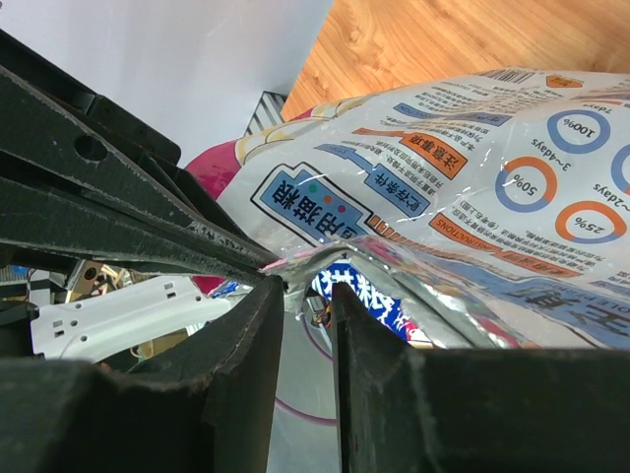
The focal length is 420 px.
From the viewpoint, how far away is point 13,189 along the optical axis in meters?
0.122

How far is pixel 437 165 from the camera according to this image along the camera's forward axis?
0.189 metres

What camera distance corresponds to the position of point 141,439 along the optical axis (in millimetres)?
47

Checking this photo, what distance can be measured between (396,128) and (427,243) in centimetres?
6.7

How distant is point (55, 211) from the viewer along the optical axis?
129mm

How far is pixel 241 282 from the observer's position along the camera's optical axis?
16.1 cm

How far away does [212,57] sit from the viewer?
588 mm

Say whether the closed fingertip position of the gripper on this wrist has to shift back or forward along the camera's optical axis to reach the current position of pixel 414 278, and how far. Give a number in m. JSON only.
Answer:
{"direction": "back", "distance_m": 0.020}

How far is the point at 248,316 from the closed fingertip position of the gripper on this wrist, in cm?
4.7

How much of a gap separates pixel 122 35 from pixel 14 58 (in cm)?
43.6

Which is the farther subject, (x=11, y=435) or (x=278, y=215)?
(x=278, y=215)

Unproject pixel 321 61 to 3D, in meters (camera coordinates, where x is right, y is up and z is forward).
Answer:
(0.009, 0.232, 0.559)

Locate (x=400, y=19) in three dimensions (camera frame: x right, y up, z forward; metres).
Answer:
(0.092, 0.233, 0.449)

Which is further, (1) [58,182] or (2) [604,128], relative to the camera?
(2) [604,128]

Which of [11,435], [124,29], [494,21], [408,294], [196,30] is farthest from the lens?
[196,30]

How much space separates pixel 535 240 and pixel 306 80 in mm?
483

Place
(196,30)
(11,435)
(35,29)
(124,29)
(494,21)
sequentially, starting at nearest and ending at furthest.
(11,435) < (494,21) < (35,29) < (124,29) < (196,30)

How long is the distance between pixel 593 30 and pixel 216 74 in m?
0.472

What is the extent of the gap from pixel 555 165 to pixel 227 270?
143mm

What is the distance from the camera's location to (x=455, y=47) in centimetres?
39.8

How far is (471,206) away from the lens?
0.188 m

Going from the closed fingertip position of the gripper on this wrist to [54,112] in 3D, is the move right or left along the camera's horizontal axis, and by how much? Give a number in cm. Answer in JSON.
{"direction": "left", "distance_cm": 7.3}

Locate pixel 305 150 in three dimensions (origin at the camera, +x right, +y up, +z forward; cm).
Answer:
(-0.5, 4.3, 21.0)

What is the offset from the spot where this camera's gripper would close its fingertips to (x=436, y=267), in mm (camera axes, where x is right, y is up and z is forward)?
(47, 6, 1)

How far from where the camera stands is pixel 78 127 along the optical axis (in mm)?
128

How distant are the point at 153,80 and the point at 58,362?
622 mm

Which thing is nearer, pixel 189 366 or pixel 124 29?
pixel 189 366
